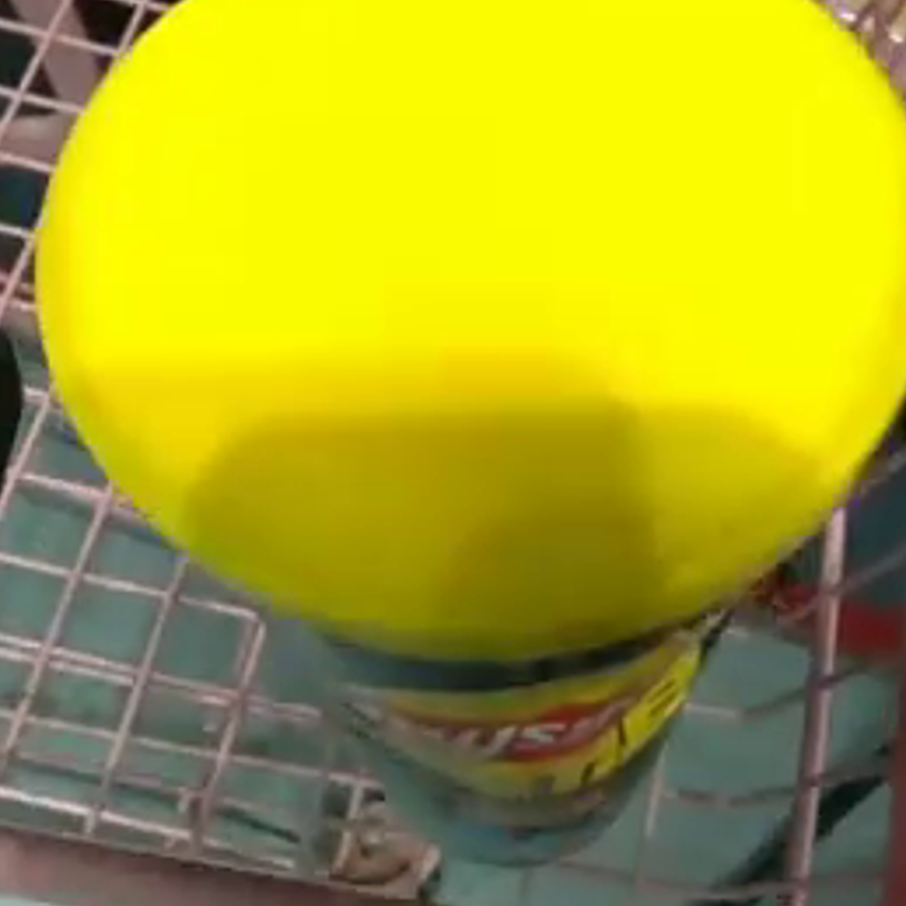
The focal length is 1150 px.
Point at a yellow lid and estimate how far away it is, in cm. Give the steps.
Location: (491, 232)
Opposite edges: (116, 68), (858, 467)
Span in the image = √((858 − 116)² + (467 − 68)²) = 842 px
Actual span ≈ 6.9 cm
Distance from the camera = focal length × actual span / span in the image = 1150 × 6.9 / 842 = 9.4 cm
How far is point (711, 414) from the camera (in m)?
0.081
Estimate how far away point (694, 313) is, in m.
0.084
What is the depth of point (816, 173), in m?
0.088
